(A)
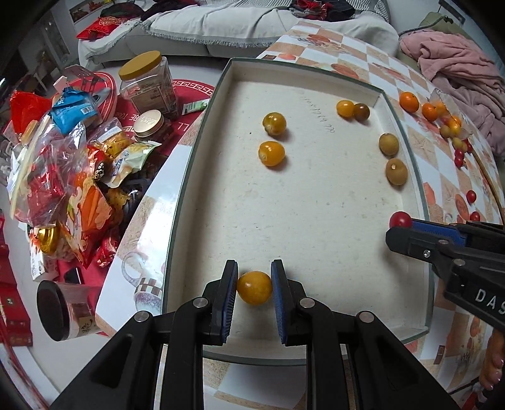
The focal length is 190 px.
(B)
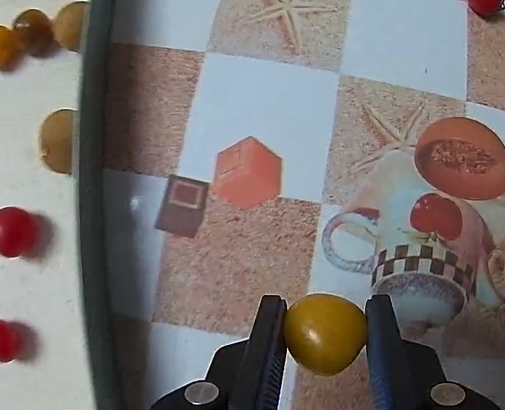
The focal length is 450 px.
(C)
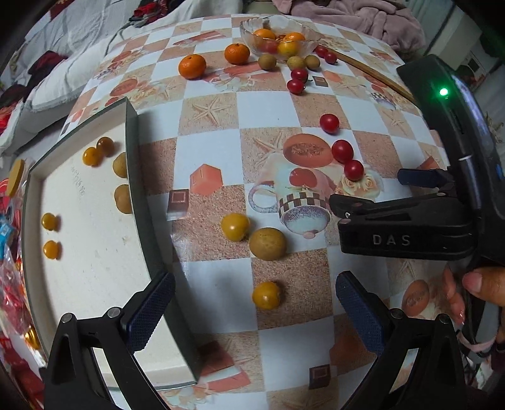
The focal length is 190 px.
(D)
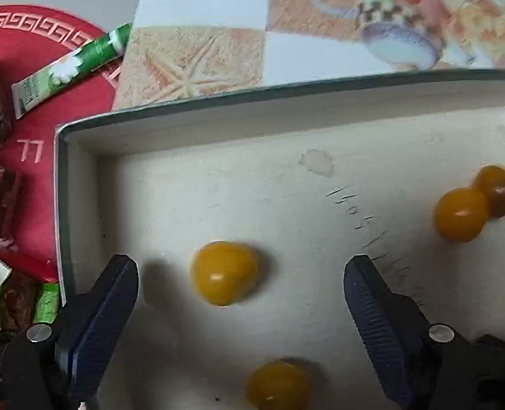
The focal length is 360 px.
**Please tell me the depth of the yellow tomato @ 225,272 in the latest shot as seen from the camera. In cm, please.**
12.0 cm.

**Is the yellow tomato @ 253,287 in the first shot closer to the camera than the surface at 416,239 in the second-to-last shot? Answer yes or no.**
No.

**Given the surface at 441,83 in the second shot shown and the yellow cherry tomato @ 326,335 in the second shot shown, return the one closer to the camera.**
The yellow cherry tomato @ 326,335 in the second shot shown.

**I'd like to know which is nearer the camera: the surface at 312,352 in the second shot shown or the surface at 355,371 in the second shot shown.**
The surface at 312,352 in the second shot shown.

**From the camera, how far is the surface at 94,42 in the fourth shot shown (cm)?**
32.9 cm.

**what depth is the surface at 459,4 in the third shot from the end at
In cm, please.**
21.3 cm.

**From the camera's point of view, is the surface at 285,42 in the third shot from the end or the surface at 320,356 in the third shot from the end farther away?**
The surface at 285,42 in the third shot from the end.

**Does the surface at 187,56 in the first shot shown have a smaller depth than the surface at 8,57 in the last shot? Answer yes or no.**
No.

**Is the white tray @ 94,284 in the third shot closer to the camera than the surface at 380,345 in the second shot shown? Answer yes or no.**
No.

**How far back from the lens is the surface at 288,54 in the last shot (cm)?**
15.0 cm.

